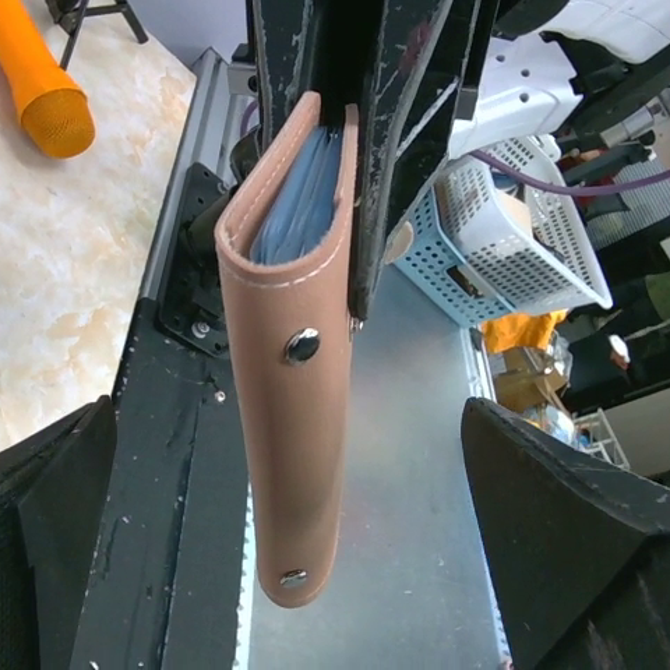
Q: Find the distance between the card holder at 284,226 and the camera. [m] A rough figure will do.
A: 0.11
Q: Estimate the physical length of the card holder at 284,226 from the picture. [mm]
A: 111
